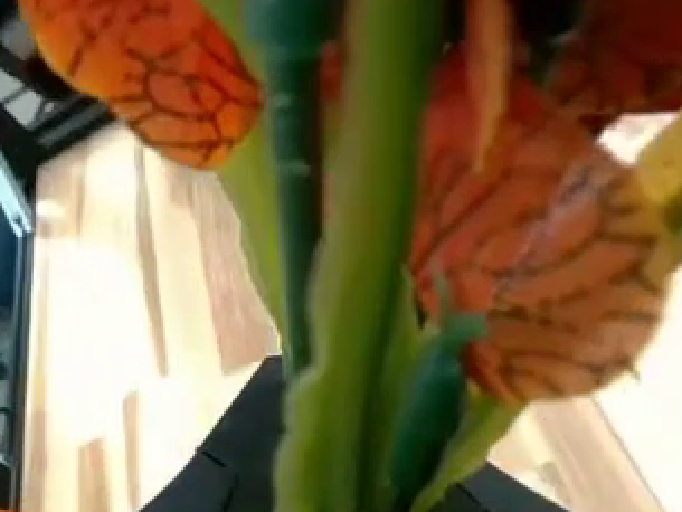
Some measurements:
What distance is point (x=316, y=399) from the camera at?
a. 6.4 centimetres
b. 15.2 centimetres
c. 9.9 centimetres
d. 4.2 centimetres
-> a.
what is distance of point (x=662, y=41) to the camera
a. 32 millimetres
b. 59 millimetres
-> b.
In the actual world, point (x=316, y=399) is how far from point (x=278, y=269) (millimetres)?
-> 12 millimetres
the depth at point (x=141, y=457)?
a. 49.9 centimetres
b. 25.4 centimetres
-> a.
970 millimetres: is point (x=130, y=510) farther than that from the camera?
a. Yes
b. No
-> b.
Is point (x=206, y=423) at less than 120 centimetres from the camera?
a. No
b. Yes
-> b.
